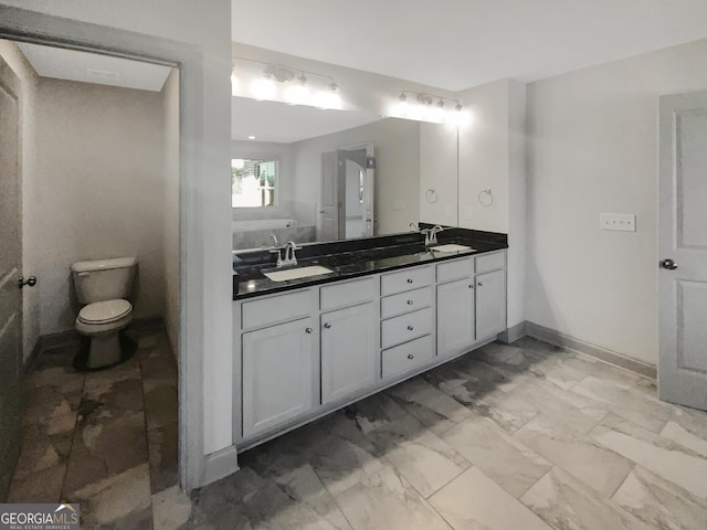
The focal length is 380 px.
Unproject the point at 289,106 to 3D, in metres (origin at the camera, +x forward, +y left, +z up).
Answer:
(2.59, 0.44, 1.09)

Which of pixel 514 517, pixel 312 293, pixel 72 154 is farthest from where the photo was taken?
pixel 72 154

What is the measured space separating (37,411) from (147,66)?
2.47m

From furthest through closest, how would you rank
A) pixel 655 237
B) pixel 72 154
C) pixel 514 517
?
pixel 72 154 > pixel 655 237 > pixel 514 517

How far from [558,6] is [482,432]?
2.29 meters

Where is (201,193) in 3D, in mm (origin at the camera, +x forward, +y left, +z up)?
(1624, 654, 307)

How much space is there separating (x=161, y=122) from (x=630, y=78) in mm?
3869

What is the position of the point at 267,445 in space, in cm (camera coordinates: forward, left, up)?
(202, 46, -97)

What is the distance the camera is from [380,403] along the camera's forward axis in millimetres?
2414

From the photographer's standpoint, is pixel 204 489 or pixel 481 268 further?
pixel 481 268

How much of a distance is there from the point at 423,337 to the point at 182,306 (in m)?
1.65

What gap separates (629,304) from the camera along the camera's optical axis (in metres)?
2.82

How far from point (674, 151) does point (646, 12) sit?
2.66 feet

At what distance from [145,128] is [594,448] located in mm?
4199

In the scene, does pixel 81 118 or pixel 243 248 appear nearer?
pixel 243 248

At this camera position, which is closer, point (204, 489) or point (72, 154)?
point (204, 489)

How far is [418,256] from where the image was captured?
110 inches

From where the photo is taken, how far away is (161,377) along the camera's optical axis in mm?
2811

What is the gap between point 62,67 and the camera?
2.88 meters

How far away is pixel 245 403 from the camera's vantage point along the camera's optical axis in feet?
6.07

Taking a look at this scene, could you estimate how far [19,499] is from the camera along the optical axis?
5.38ft

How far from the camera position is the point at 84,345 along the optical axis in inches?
126

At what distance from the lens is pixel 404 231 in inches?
133
